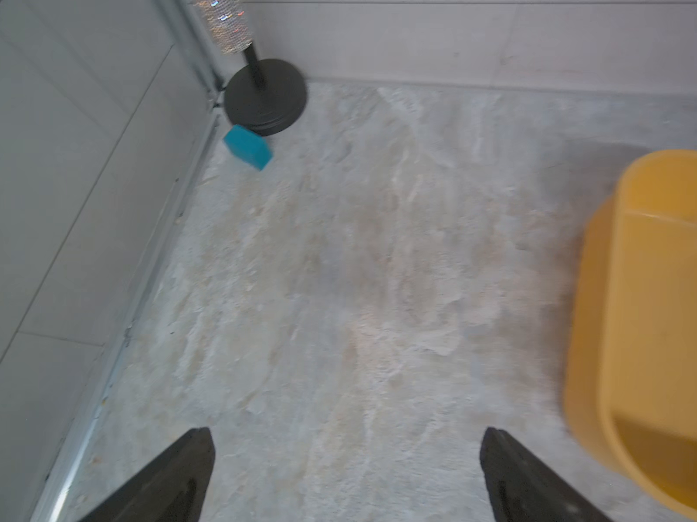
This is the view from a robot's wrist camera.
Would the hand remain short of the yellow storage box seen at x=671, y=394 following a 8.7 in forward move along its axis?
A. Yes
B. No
B. No
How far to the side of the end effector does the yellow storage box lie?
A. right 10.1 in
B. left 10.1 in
A. right 10.1 in
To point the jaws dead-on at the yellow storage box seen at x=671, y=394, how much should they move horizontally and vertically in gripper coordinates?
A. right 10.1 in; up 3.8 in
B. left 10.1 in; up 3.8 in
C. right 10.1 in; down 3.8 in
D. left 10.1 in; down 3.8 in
C. right 10.1 in; down 3.8 in
